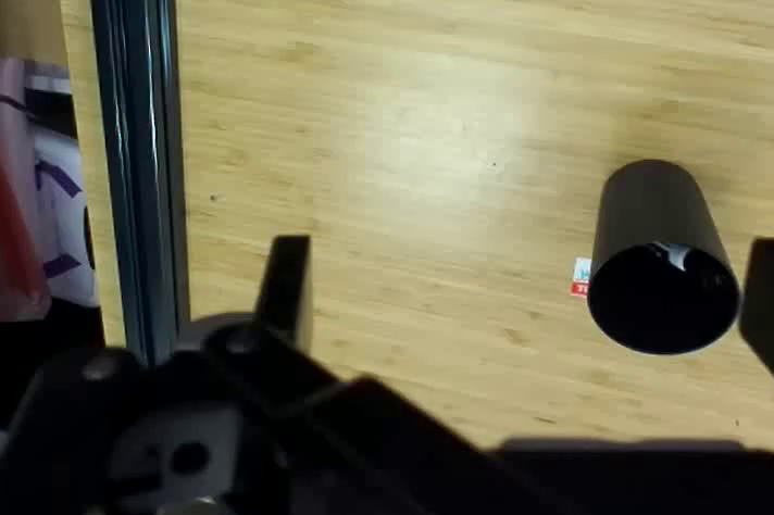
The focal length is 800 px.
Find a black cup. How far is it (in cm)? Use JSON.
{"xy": [665, 291], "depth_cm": 54.0}
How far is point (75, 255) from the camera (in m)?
1.072
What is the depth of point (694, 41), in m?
0.529
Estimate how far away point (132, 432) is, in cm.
10.2
